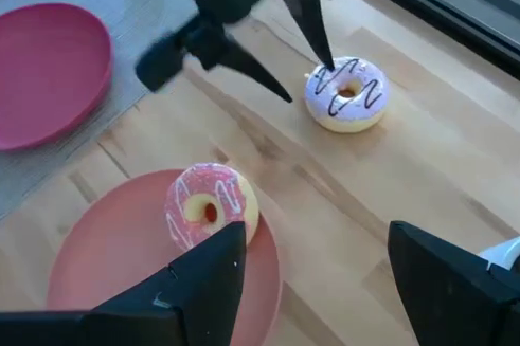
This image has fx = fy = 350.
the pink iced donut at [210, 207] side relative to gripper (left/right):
left
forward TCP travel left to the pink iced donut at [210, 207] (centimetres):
17.1
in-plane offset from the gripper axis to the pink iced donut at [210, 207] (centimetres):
left 7.9, down 6.6
